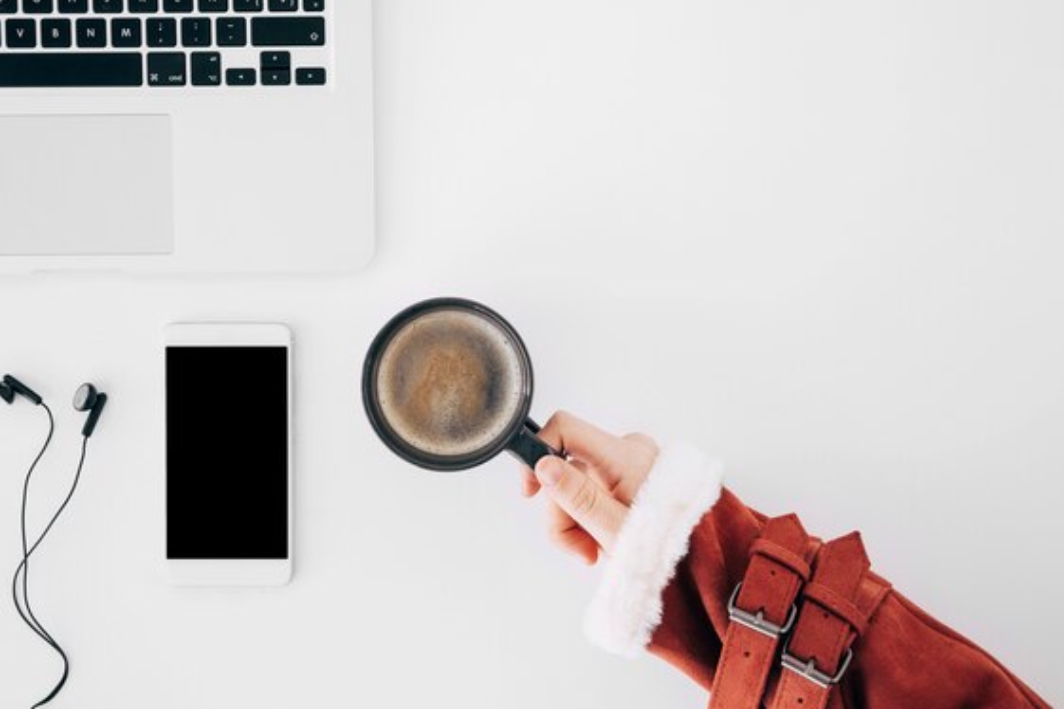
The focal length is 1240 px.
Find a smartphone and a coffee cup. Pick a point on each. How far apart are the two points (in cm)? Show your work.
Smartphone: at (228, 454), depth ~ 68.4 cm
Coffee cup: at (452, 387), depth ~ 65.0 cm
Offset across the image ~ 13.2 cm
Depth offset = 68.4 - 65.0 = 3.4 cm
Total distance = sqrt(offset across the image**2 + depth offset**2) = sqrt(13.2**2 + 3.4**2) = 13.6 cm
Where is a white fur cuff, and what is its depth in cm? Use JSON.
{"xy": [651, 548], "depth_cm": 62.1}
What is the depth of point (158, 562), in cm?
69.4
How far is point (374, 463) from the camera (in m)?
0.697
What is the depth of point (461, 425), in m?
0.650
